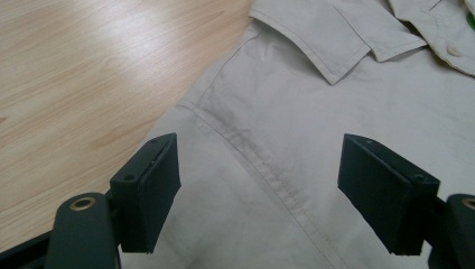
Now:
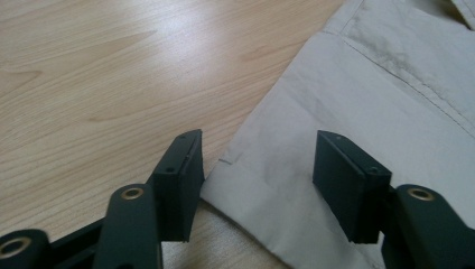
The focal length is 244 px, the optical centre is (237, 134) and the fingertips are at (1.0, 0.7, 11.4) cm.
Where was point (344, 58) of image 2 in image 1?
[194, 138]
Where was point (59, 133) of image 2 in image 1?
out of view
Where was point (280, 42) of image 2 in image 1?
[138, 119]
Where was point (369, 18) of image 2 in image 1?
[222, 88]
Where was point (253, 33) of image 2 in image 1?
[113, 109]
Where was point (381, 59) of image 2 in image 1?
[230, 135]
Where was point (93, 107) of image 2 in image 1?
out of view
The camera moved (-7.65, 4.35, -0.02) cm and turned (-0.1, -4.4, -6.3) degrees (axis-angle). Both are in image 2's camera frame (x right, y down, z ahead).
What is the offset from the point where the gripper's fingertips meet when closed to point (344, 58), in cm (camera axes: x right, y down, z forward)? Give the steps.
In image 1: (194, 138)
Lens distortion: small
Without the rotation = (194, 138) rotated by (0.1, 4.4, 6.3) degrees = (213, 134)
Shift in x = 213 - 344 = -131 px
Pixels from centre = 213 - 237 = -24 px
Depth = (focal length * move right - pixels from centre * move ahead) / shift = (244 * (-7.65) - (-24) * (-0.02)) / (-131) = (-1866.6 - 0.48) / (-131) = -1867.08 / (-131) = 14.3 cm
Right of the camera = (x - centre x) * depth / focal length = (344 - 237) * 14.3 / 244 = 6.3 cm
Down from the camera = (y - centre y) * depth / focal length = (58 - 134) * 14.3 / 244 = -4.5 cm
From the fingertips = (right, down, depth) - fingertips = (6.3, -4.5, 14.3) - (1.0, 0.7, 11.4) = (5.3, -5.2, 2.9) cm
Would the fingertips close on that exact spot? no
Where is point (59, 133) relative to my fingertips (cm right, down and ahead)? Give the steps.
In image 1: out of view, so can't triangulate
Depth by eye ~ 12.1 cm
Right of the camera = (x - centre x) * depth / focal length = (59 - 237) * 12.1 / 244 = -8.8 cm
Down from the camera = (y - centre y) * depth / focal length = (133 - 134) * 12.1 / 244 = 0.0 cm
From the fingertips = (right, down, depth) - fingertips = (-8.8, 0.0, 12.1) - (1.0, 0.7, 11.4) = (-9.8, -0.7, 0.7) cm
Would the fingertips close on that exact spot? no
